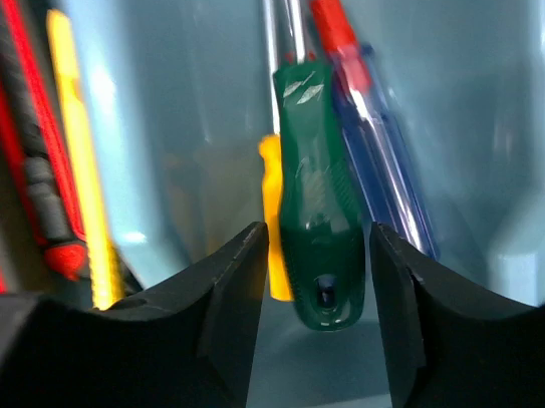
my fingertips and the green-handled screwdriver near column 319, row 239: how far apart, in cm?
1.6 centimetres

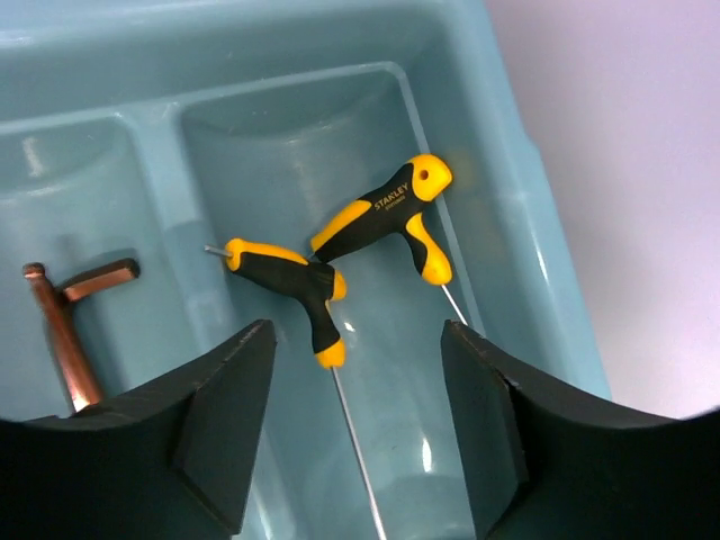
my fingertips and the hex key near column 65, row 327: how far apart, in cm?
13.6 centimetres

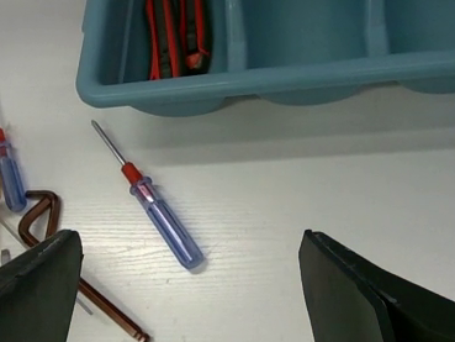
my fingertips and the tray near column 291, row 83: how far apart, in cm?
25.1 centimetres

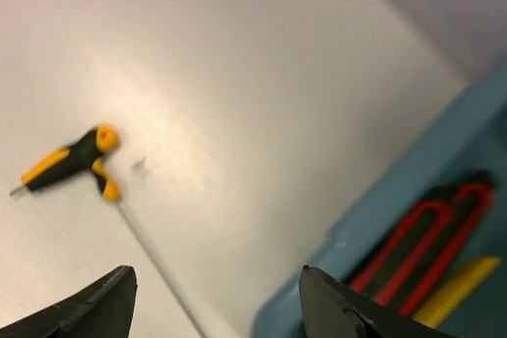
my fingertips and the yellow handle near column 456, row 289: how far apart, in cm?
22.7 centimetres

